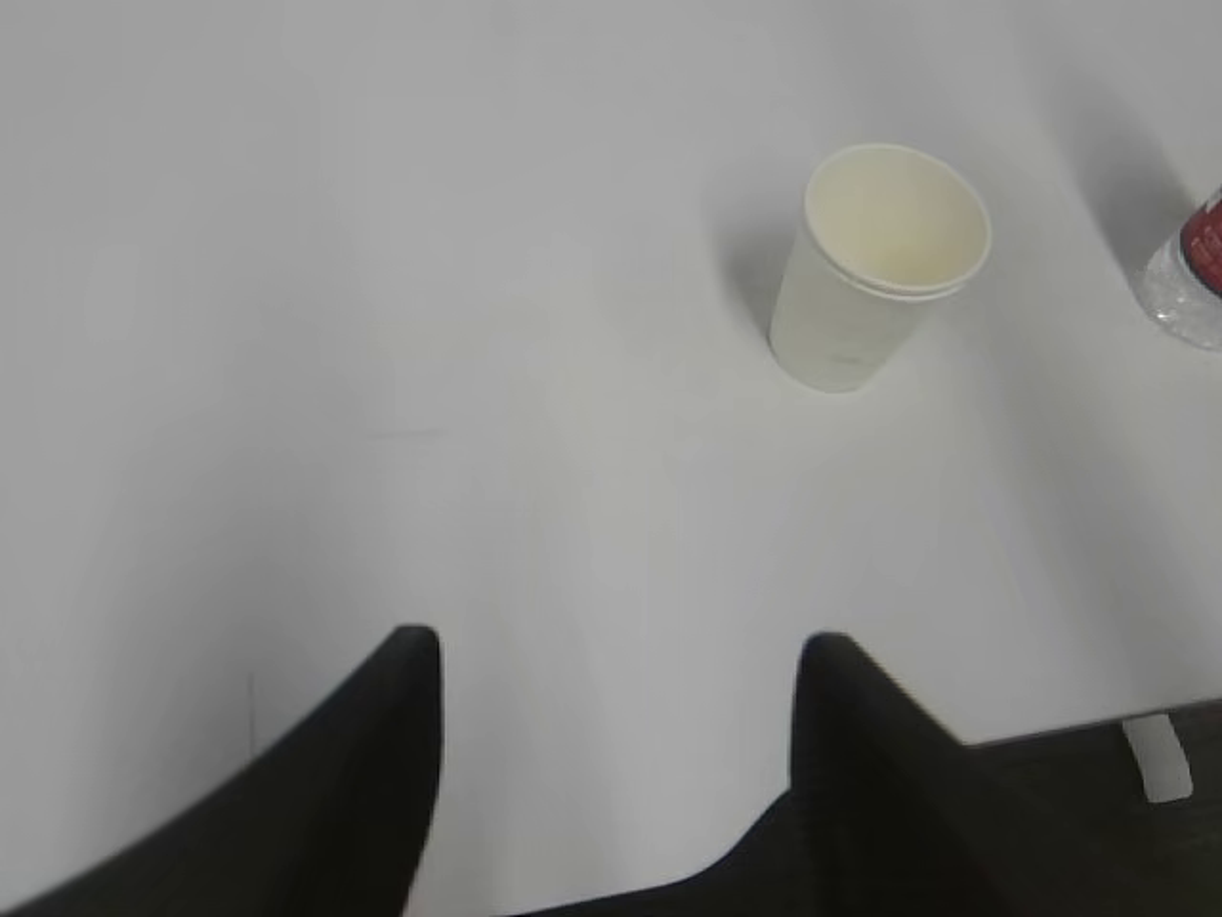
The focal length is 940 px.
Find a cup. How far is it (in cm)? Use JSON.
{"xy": [892, 237], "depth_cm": 37.1}
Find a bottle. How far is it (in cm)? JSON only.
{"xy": [1180, 277], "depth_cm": 42.3}
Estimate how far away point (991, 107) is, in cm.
49.7
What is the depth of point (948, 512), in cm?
37.1
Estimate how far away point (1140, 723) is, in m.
0.346
